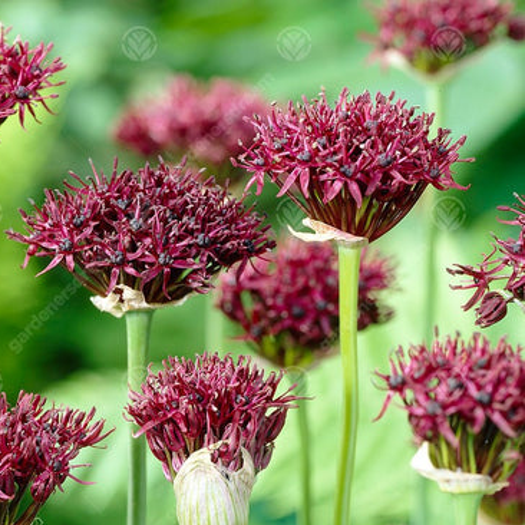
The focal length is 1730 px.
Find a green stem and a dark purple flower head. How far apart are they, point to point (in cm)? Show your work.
Green stem: pixel (342, 494), depth ≈ 44.4 cm
Dark purple flower head: pixel (142, 234), depth ≈ 43.0 cm
Gap in the image plane ≈ 8.3 cm
Depth gap = 44.4 - 43.0 = 1.4 cm
Total distance = √(gap in the image plane² + depth gap²) = √(8.3² + 1.4²) = 8.4 cm
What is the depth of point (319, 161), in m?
0.422
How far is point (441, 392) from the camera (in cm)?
40.4
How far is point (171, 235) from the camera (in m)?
0.427
